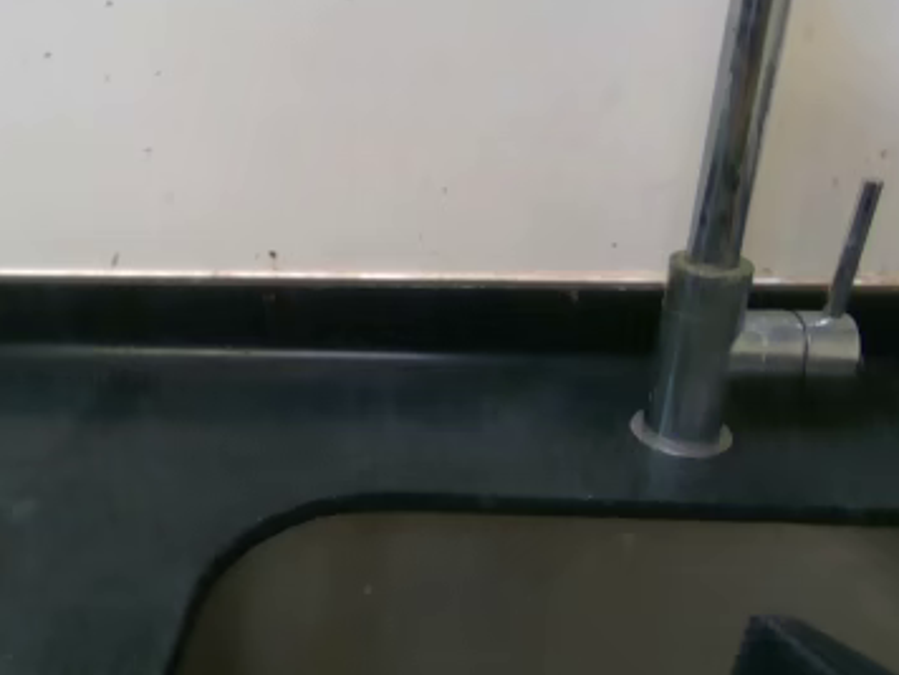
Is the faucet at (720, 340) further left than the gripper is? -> No.
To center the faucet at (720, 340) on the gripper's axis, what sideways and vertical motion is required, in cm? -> Right 17 centimetres and down 10 centimetres.
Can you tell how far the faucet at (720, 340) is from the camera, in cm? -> About 37 centimetres.
